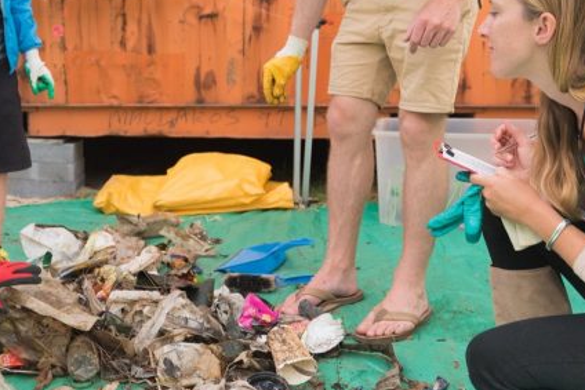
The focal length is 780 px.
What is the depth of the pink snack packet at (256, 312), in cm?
227.1
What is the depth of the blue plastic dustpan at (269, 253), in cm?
283.8
